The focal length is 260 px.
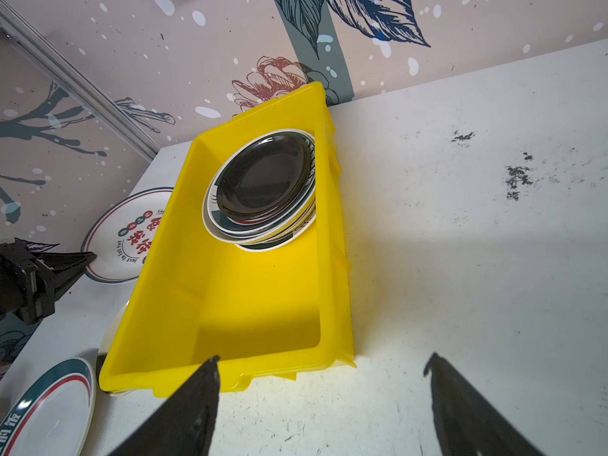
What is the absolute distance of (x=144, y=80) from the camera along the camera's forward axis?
62.4 centimetres

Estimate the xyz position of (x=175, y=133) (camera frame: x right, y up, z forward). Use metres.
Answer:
(-0.351, 0.246, 0.740)

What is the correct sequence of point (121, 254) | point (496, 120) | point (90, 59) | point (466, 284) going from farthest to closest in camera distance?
1. point (90, 59)
2. point (121, 254)
3. point (496, 120)
4. point (466, 284)

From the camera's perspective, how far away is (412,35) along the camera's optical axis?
39.4 cm

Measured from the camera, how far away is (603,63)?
290mm

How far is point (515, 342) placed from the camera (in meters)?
0.204

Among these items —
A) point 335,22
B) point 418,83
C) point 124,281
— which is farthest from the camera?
point 124,281

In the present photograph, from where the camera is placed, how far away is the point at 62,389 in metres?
0.421

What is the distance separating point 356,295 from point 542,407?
0.172 meters

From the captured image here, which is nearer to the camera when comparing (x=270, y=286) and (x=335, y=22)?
(x=270, y=286)

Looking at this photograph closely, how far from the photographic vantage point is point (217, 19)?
1.542 feet

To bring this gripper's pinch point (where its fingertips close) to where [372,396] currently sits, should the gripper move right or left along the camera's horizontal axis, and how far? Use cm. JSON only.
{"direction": "right", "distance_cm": 5.7}

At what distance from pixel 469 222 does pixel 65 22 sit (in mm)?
826

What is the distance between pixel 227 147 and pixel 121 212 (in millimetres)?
284

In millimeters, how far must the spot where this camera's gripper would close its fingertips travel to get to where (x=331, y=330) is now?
95

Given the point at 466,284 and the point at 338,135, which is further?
the point at 338,135

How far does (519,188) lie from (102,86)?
2.910 ft

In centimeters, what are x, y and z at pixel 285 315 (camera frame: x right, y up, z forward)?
(-2.0, -9.9, 31.4)

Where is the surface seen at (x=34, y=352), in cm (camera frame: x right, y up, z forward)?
(-49.3, -21.5, 52.2)

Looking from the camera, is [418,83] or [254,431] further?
[418,83]

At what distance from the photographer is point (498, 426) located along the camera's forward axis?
6.0 centimetres

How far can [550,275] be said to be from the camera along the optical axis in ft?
0.702

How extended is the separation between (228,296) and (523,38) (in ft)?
1.836

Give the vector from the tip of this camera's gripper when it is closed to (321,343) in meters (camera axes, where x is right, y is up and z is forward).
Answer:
(0.006, -0.028, 0.090)

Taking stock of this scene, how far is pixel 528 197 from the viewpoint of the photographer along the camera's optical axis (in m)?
0.255

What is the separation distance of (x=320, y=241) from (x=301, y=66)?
40.0 centimetres

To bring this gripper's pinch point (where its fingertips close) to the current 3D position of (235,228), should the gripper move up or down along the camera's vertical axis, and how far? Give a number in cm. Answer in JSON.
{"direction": "up", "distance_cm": 4.8}
